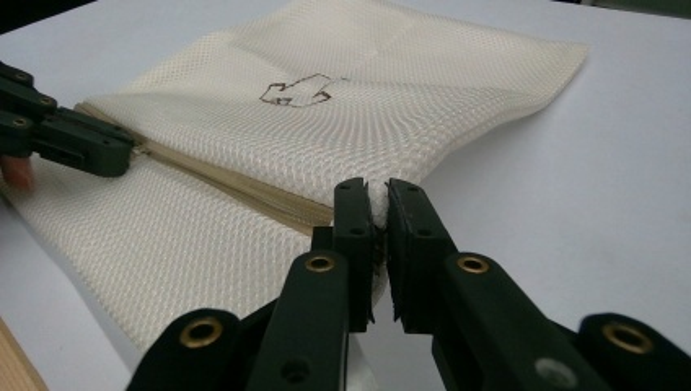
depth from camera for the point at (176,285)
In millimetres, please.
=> ~149 mm
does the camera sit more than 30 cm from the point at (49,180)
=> no
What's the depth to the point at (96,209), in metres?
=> ~0.190 m
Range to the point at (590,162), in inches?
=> ~8.4 in
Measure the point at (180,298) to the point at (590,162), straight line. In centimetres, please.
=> ~23.5 cm
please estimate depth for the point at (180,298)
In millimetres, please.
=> ~143 mm
